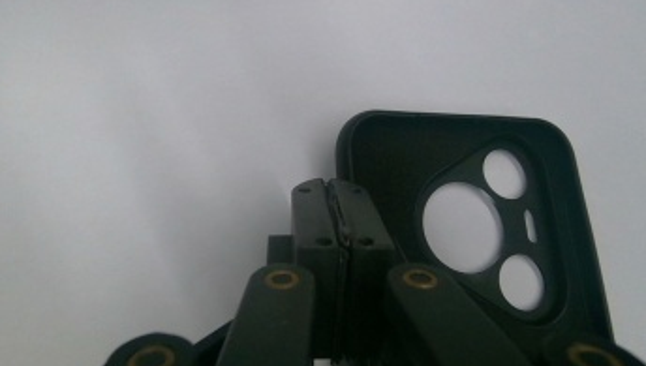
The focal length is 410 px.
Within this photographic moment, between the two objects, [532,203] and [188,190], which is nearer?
[188,190]

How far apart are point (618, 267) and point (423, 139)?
0.083m

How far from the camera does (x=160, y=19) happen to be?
122 mm

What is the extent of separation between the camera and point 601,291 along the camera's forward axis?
13.7cm

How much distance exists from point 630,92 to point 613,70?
0.036ft

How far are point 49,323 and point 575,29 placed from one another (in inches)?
8.26

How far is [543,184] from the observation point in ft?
0.477

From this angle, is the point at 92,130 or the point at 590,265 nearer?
the point at 92,130

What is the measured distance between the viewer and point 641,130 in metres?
0.168

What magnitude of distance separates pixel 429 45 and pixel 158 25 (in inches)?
3.63

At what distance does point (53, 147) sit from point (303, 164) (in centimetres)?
6.9

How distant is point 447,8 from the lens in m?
0.157

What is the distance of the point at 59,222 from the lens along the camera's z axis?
0.099m

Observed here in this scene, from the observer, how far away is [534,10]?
0.170 m

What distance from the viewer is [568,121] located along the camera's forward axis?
0.520 ft

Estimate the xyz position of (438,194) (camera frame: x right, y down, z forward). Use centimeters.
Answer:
(3.6, 0.4, 13.0)

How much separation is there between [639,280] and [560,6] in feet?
0.360

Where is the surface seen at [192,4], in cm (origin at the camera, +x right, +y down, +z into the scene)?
(-4.2, -5.7, 12.7)

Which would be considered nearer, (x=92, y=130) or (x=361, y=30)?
(x=92, y=130)

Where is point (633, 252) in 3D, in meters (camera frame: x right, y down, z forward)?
(0.108, 0.024, 0.150)

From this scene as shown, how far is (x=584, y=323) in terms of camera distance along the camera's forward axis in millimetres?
128
